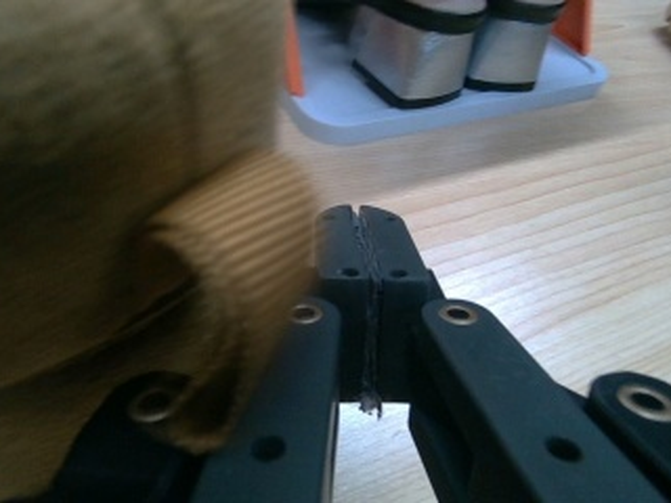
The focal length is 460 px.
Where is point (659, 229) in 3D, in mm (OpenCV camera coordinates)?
(173, -12, 245)

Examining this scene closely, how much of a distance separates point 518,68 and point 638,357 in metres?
0.176

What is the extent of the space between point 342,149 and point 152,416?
0.655 ft

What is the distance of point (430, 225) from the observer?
21.6cm

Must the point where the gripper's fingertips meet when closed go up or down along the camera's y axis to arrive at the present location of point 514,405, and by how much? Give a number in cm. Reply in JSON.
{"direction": "down", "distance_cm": 2.4}

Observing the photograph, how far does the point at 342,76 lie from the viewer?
0.269 meters

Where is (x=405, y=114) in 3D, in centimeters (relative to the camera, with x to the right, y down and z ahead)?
(3.8, -7.5, 25.0)

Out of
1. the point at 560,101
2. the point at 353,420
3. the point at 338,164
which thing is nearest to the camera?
the point at 353,420

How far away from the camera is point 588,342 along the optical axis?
7.48 inches

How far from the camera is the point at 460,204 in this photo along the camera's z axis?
22.9 cm

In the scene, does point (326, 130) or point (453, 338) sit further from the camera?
point (326, 130)

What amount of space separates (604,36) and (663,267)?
0.270 metres

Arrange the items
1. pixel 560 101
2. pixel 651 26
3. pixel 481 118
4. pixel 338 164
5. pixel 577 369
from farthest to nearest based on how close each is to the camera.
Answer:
pixel 651 26 > pixel 560 101 > pixel 481 118 > pixel 338 164 > pixel 577 369

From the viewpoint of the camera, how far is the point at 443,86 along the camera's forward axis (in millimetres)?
252

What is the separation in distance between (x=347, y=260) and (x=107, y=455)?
0.177 ft

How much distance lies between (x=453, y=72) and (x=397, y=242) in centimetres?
18.3

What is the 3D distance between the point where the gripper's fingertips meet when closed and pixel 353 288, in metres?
0.025

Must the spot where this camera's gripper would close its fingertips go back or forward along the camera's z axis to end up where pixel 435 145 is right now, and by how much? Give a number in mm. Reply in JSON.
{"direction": "forward", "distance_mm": 148}

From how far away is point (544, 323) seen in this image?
19.2 centimetres

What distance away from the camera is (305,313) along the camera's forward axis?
0.079 meters

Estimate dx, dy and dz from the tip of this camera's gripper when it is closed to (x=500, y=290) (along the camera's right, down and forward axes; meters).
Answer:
(0.069, 0.021, 0.091)

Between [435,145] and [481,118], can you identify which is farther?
[481,118]

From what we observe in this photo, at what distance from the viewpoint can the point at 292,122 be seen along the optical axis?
0.808 feet

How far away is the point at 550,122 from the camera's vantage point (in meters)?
0.293

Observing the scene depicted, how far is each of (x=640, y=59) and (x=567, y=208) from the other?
0.766ft

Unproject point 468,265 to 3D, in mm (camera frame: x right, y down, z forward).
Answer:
(59, 6, 205)

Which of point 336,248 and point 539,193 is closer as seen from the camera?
point 336,248
